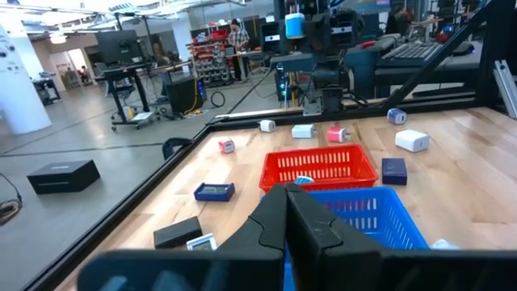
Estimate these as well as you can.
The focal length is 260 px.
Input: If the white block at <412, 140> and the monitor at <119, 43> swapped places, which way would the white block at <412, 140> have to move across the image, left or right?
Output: left
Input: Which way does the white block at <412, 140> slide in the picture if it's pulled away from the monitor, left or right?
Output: right
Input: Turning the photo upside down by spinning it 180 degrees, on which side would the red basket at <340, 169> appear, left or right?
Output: left
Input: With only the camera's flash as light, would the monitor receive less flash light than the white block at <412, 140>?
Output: yes
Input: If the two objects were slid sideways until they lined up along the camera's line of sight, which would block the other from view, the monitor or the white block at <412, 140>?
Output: the white block
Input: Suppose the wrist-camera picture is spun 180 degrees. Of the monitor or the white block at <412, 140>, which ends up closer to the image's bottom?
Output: the monitor
